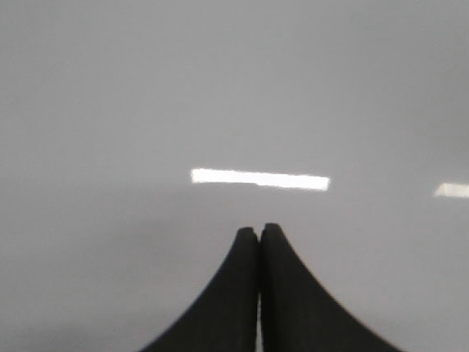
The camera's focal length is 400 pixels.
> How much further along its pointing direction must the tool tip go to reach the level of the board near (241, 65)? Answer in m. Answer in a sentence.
The forward distance from the fingertips along the tool axis to the board near (241, 65) is 0.105 metres.
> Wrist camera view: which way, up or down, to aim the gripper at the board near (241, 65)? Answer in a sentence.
In the wrist camera frame, the gripper points at the board near (241, 65) by going up.
